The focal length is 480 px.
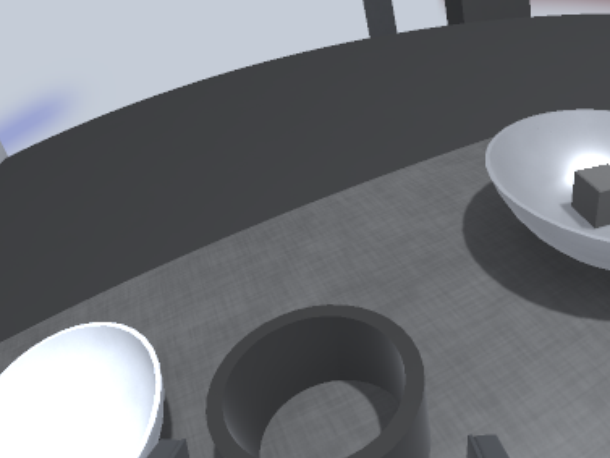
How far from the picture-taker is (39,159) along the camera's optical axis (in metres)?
0.819

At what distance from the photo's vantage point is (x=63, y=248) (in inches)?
18.15

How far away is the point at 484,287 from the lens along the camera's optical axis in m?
0.268

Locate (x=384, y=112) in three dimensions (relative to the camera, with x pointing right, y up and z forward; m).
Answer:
(0.089, 0.136, 0.536)

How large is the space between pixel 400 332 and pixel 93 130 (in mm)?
837

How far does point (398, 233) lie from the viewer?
333 millimetres

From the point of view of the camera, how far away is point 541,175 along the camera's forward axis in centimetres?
32.3

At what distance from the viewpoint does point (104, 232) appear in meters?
0.462

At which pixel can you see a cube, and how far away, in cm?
[602,195], 26.5 cm

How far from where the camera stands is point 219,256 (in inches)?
14.39

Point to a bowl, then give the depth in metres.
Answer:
(60, 434), 0.246 metres

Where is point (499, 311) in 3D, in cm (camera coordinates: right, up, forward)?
(10.9, -4.5, 25.0)

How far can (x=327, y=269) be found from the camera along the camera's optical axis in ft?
1.046

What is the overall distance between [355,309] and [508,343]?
8.9 cm
